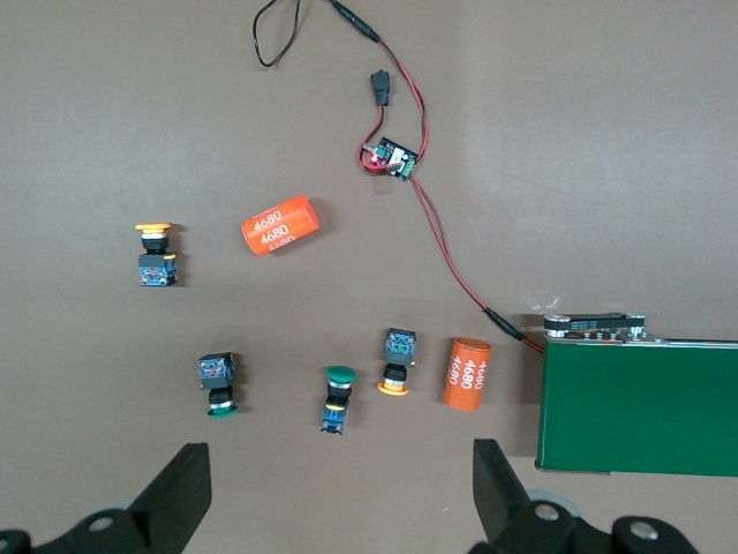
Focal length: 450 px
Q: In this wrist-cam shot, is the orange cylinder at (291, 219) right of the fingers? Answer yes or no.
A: no
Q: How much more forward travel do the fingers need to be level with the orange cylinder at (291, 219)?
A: 36.3 cm
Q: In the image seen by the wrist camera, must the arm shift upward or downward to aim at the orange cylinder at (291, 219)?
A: up
